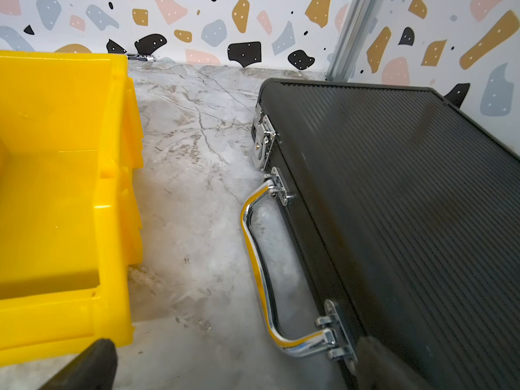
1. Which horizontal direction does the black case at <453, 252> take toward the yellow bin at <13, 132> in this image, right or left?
Left.
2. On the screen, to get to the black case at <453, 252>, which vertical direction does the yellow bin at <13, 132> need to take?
Down.
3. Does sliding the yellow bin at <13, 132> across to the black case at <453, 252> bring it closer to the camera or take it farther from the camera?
Closer.
